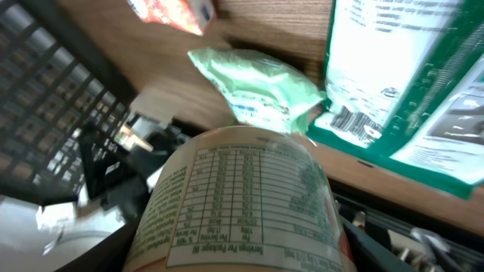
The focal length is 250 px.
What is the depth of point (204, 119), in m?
0.44
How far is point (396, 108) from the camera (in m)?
0.15
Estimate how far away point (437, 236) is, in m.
0.28
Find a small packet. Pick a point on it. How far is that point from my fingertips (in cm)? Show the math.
Where the fingertips would meet: pixel (239, 225), depth ~ 9.5 cm
Small packet: pixel (271, 94), depth ~ 18.9 cm
Ahead = object depth - fingertip depth = 18.9 - 9.5 = 9.4 cm
Right of the fingertips ~ 2.4 cm
Down from the fingertips ~ -6.6 cm
Distance = sqrt(ahead**2 + right**2 + down**2) = sqrt(9.4**2 + 2.4**2 + (-6.6)**2) = 11.7 cm
